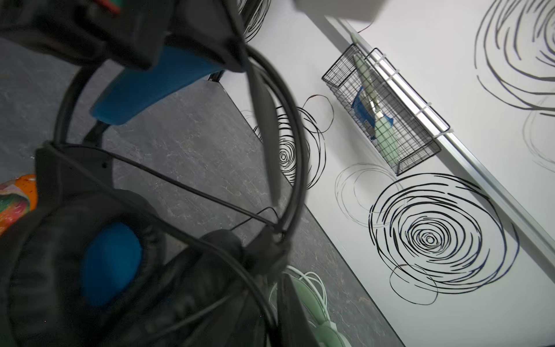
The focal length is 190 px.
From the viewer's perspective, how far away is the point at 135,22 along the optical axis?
2.52 inches

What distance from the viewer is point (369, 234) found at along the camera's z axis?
2.071ft

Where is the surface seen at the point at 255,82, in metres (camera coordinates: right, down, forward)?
(-0.009, -0.051, 0.118)

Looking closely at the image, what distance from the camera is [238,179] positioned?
0.543m

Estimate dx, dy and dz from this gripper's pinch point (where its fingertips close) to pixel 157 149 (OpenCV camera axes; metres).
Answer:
(-0.251, -0.097, 0.335)

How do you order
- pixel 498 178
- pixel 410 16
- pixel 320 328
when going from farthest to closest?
pixel 410 16, pixel 498 178, pixel 320 328

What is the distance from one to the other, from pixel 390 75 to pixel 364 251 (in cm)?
50.3

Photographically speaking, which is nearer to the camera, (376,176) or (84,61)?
(84,61)

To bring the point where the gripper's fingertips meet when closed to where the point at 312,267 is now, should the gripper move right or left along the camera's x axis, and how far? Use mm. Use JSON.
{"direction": "right", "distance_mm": 112}

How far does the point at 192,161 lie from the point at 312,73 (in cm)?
46.8

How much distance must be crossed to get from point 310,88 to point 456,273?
65.6 cm

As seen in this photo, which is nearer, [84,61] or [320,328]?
[84,61]

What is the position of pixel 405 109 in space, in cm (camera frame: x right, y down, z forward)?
(34.2, -15.1, 49.5)

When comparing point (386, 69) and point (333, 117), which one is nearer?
point (386, 69)

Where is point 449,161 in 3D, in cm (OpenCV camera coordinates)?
(45.6, -2.5, 49.4)

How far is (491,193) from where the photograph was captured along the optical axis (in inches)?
17.37

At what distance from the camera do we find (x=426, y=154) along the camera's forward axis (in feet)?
1.667

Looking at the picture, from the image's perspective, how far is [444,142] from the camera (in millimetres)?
467

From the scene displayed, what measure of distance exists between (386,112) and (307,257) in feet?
1.407

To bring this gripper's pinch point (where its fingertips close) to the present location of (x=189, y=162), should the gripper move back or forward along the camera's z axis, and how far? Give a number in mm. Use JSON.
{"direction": "forward", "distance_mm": 371}

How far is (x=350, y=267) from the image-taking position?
0.677 m

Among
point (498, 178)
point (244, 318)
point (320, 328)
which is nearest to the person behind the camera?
point (244, 318)

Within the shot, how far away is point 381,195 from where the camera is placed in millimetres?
597

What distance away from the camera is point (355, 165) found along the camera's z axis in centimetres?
62.5

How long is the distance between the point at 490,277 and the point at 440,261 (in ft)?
0.323

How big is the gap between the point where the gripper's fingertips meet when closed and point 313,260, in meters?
0.503

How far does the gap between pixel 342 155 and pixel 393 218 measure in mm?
235
